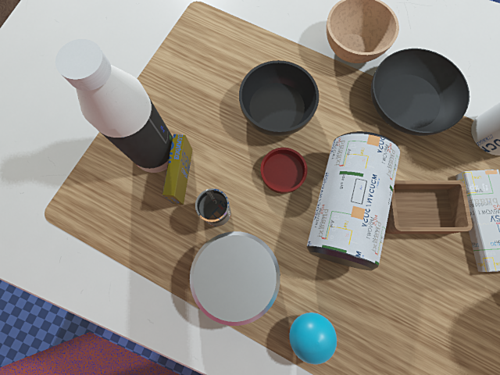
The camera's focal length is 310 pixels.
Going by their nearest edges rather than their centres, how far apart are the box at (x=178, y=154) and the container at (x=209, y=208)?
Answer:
0.8 inches
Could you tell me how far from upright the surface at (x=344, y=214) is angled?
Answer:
67°
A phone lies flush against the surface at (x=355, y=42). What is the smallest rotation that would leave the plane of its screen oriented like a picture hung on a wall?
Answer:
90°
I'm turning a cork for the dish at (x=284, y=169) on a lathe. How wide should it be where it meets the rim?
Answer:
1.8 inches
